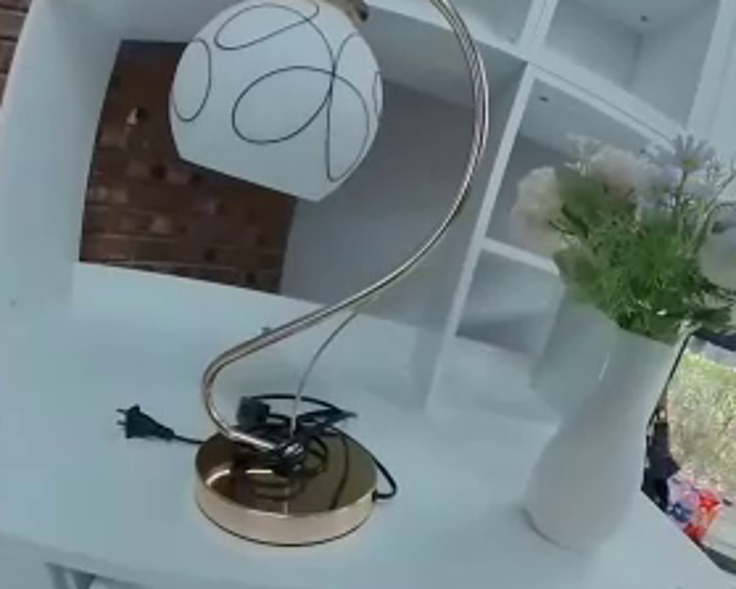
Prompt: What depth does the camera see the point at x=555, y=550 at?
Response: About 10.5 inches

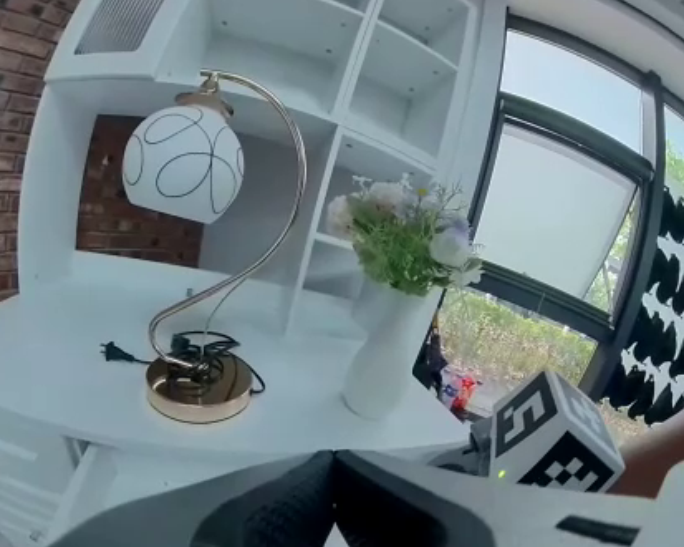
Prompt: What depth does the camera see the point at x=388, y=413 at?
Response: About 13.7 inches

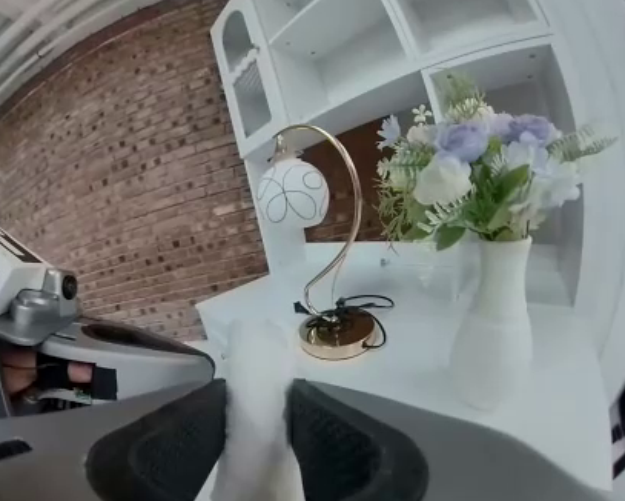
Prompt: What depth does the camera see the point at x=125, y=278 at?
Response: About 43.7 inches

